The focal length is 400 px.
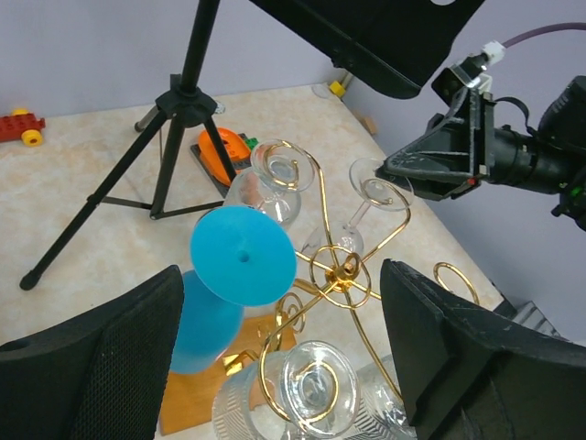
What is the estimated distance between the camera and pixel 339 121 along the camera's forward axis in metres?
1.01

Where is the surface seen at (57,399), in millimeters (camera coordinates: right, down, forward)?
(-39, 30, 64)

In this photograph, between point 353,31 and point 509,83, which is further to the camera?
point 509,83

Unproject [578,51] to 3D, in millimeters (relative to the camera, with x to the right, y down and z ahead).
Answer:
(517, -305, 717)

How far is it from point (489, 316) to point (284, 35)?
86.5cm

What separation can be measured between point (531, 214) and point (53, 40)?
3.127ft

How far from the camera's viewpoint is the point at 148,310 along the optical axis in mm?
107

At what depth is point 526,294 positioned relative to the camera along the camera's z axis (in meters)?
0.92

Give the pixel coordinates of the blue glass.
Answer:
(244, 256)

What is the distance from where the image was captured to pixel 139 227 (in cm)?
62.8

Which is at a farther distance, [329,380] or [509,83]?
[509,83]

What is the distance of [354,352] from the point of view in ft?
2.16

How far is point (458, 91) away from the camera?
16.42 inches

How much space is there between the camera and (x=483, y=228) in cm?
95.1

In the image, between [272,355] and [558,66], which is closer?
[272,355]

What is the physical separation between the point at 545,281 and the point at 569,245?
0.10 metres

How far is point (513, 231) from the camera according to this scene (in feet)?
2.96

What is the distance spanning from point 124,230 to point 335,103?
26.33 inches
